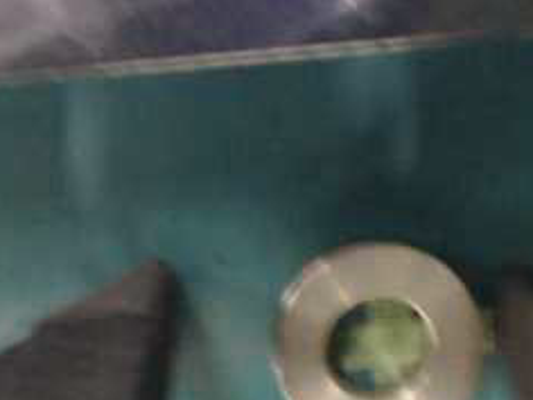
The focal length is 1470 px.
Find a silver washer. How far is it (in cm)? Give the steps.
Location: (382, 349)
Opposite edges: (278, 348), (486, 348)
Apparent size = 486 - 278 = 208 px
True size ~ 2.4 cm
Depth = focal length * true size / apparent size = 1470 * 2.4 / 208 = 17.0 cm
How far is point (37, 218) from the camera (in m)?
0.166
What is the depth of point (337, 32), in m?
0.148
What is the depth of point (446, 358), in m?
0.168
